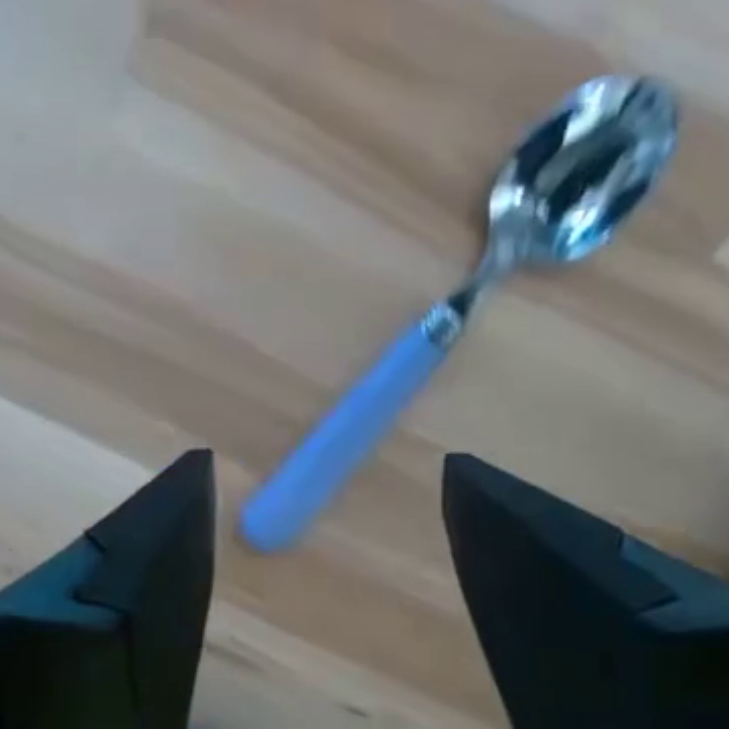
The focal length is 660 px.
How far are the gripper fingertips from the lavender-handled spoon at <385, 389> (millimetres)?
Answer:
I estimate 87mm.
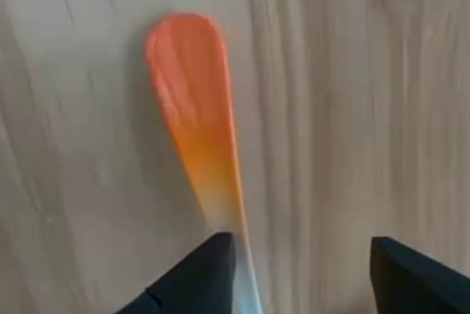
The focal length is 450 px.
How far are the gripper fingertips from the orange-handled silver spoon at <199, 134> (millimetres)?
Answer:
I estimate 39mm.
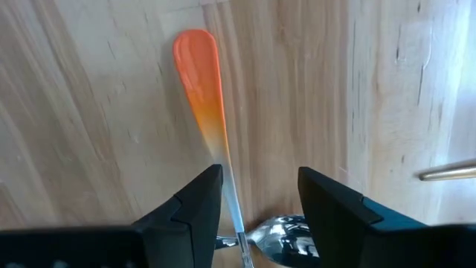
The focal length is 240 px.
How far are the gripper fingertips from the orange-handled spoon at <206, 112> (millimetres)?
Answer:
I estimate 39mm.
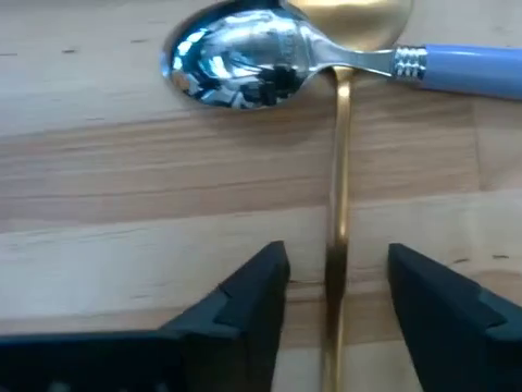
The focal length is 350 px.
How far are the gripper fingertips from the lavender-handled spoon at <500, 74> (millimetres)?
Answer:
I estimate 69mm.
